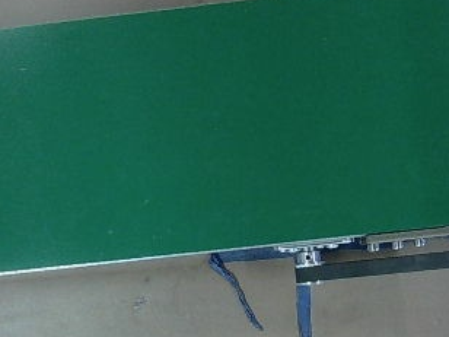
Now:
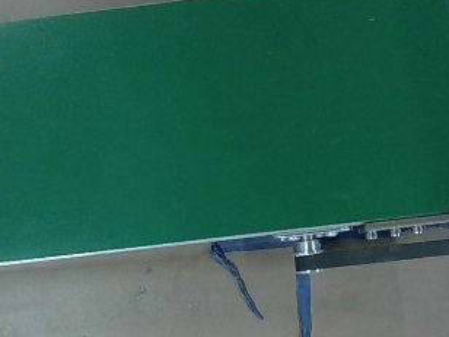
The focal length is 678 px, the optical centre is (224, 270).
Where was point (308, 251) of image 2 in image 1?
[309, 263]
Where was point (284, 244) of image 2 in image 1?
[285, 255]
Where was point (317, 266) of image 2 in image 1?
[317, 277]
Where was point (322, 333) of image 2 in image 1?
out of view
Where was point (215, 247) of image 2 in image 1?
[214, 257]
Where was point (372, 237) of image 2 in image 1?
[374, 249]
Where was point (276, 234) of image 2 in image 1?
[277, 245]
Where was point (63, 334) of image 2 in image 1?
out of view
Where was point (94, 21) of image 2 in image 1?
[93, 29]
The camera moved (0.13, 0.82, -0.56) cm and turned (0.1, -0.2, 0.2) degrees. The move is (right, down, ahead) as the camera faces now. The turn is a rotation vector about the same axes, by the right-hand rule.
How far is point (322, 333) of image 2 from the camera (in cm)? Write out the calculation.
Same point in image 1: out of view, so can't triangulate
Depth ≈ 49.2 cm
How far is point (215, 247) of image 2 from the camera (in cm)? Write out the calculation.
Same point in image 1: (214, 257)
Lens distortion: small
Without the rotation = (214, 257) rotated by (-0.1, 0.2, -0.2) degrees = (216, 258)
Shift in y = 258 - 247 = 11 px
Pixels from centre = 258 - 270 = -12 px
Depth = (focal length * move down - pixels from centre * move ahead) / shift = (678 * 0.82 - (-12) * (-0.56)) / 11 = (555.96 - 6.72) / 11 = 549.24 / 11 = 49.9 cm
